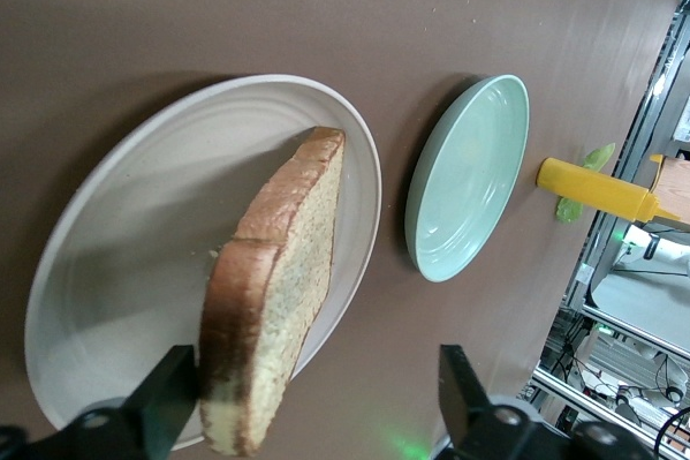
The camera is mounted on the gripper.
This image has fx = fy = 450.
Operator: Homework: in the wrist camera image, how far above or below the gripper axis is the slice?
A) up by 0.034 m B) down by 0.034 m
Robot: A
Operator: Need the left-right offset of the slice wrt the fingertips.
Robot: left by 0.015 m
